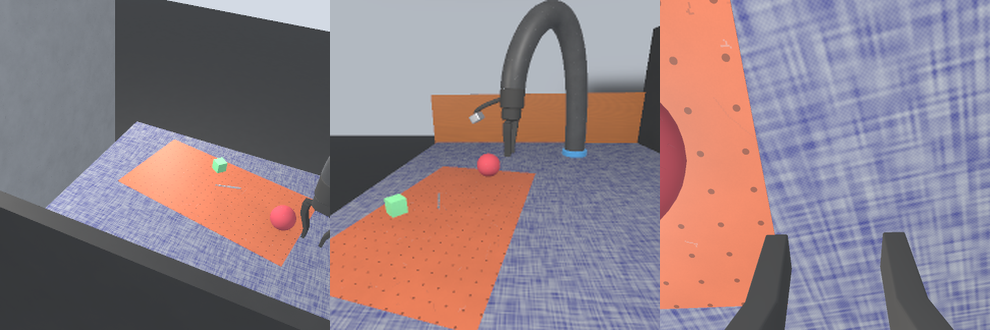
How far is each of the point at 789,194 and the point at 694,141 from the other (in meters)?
0.052

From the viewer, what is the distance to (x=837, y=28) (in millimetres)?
135

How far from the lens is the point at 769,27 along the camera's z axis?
5.34 inches

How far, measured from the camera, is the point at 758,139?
16.1 cm

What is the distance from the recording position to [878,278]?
0.677 ft

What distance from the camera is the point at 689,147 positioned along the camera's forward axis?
0.536ft

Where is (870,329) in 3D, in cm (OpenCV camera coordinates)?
(3.1, 11.3, 23.2)

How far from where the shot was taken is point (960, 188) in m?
0.172

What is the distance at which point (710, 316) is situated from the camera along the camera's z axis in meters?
0.228

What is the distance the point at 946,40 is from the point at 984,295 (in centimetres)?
16.2

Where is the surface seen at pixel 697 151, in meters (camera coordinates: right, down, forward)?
(-0.061, -0.006, 0.164)

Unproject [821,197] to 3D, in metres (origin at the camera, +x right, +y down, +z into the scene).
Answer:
(-0.002, 0.017, 0.177)

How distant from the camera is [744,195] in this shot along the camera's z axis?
177mm

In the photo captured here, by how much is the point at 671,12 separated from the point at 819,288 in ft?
0.548

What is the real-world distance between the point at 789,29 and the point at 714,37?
31 millimetres

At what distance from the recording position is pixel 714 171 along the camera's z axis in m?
0.170

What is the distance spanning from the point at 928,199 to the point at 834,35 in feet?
0.311
